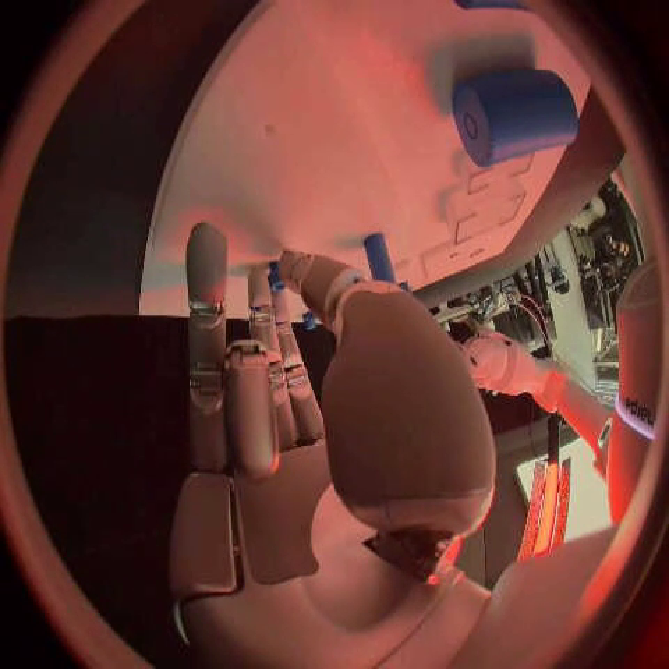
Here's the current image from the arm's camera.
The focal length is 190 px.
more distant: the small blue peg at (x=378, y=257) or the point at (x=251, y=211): The small blue peg at (x=378, y=257).
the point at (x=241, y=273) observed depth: 13.6 cm.
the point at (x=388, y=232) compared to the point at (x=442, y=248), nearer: The point at (x=388, y=232).
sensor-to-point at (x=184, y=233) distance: 8.0 cm.
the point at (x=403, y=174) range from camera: 9.3 cm.
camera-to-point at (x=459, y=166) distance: 8.7 cm.
